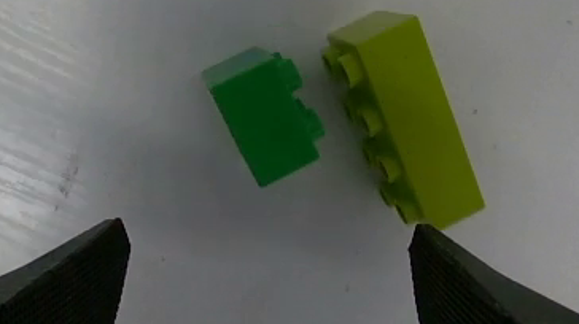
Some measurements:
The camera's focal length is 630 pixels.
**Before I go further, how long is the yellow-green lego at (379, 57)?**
66 mm.

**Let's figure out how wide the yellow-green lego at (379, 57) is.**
26 mm.

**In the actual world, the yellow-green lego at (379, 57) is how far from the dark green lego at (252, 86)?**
36 mm.

